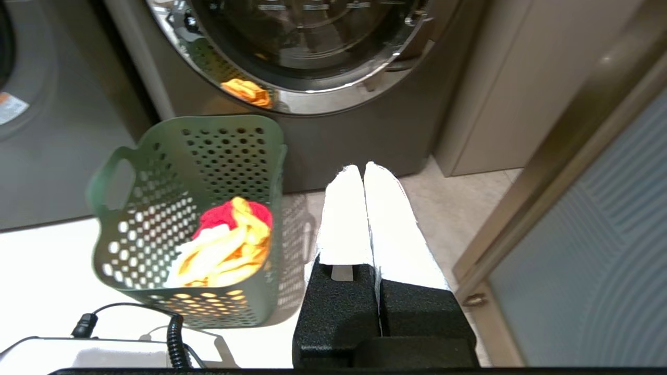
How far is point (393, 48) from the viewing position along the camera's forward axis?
2.190 ft

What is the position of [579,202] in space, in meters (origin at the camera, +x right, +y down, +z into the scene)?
(0.339, 0.020, 0.462)

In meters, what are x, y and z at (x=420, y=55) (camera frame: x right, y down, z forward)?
(0.176, -0.274, 0.688)

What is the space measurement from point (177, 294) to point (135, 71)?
45.2 centimetres

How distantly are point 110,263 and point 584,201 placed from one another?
722 millimetres

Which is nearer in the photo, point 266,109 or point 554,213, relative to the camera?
point 554,213

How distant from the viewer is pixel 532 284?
0.577m

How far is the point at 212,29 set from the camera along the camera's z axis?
1.881ft

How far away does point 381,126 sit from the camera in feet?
2.737

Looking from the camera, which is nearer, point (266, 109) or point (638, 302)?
point (638, 302)

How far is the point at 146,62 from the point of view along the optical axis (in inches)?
24.31

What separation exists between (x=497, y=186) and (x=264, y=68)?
0.778 m

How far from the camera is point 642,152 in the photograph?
1.227 feet

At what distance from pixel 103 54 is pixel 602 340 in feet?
3.066

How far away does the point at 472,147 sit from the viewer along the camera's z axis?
942 millimetres

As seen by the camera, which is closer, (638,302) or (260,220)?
(638,302)

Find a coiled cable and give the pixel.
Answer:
(174, 338)

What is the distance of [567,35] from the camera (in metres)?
0.702
